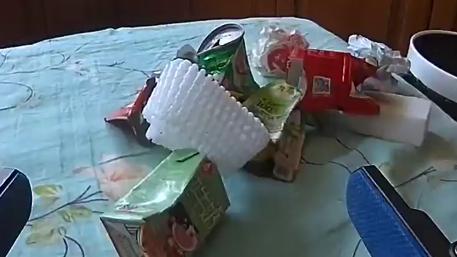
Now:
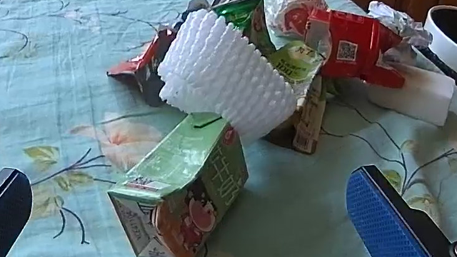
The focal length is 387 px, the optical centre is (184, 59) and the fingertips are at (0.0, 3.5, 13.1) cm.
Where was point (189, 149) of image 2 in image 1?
[171, 180]
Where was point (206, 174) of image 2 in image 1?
[187, 201]
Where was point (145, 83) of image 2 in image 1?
[139, 127]
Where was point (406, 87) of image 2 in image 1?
[381, 114]
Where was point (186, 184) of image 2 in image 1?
[166, 208]
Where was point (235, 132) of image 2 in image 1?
[213, 165]
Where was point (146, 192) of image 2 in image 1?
[131, 215]
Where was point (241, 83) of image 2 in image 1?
[213, 121]
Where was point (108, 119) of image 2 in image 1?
[106, 159]
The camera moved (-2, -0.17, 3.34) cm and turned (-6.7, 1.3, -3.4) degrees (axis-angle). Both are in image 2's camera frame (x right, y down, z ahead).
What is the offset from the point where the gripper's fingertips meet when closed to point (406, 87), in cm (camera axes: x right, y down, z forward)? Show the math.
In image 1: (381, 114)
Lens distortion: too large to triangulate
Depth ≈ 28.9 cm
Right of the camera ≈ 18.8 cm
Down from the camera ≈ 2.4 cm
Offset = (right, down, depth) - fingertips = (18.8, 2.4, 28.9) - (0.0, 3.5, 13.1) = (18.8, -1.1, 15.8) cm
Between the fingers? no
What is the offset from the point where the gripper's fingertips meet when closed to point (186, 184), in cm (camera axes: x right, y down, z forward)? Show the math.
In image 1: (166, 208)
Lens distortion: too large to triangulate
Depth ≈ 17.6 cm
Right of the camera ≈ 0.1 cm
Down from the camera ≈ 5.9 cm
Offset = (right, down, depth) - fingertips = (0.1, 5.9, 17.6) - (0.0, 3.5, 13.1) = (0.1, 2.4, 4.5) cm
Between the fingers? no
